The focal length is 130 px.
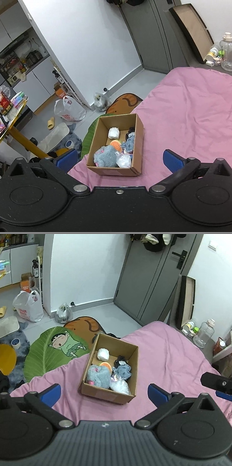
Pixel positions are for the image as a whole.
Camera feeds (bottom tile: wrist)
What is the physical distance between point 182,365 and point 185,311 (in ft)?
1.782

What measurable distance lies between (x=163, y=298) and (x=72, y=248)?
1.005m

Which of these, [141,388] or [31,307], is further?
[31,307]

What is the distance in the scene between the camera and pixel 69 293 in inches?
47.58

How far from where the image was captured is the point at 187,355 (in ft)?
2.154

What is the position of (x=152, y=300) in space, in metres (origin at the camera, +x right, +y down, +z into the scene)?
(0.407, -0.544, 1.343)

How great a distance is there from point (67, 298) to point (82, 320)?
0.956 feet

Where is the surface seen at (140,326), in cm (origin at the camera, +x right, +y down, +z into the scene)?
(29.9, -27.9, 156.6)

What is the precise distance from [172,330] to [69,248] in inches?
41.31

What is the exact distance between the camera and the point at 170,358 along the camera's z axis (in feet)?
1.991

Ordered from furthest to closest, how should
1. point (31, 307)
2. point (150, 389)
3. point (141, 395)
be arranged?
point (31, 307)
point (141, 395)
point (150, 389)

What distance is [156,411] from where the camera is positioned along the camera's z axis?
7.0 cm

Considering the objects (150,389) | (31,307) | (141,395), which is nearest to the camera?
(150,389)

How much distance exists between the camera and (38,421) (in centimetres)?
5.1

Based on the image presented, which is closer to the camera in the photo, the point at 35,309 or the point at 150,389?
the point at 150,389

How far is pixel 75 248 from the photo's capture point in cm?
87.4

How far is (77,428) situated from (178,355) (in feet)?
2.219

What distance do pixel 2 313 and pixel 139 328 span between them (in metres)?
1.614

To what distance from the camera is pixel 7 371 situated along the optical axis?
0.719 m

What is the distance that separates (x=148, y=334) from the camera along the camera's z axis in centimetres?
68.2

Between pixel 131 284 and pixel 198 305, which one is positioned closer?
pixel 198 305

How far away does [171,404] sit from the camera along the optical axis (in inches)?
3.04

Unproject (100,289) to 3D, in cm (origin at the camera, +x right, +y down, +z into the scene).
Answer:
(-17.9, -72.0, 145.8)
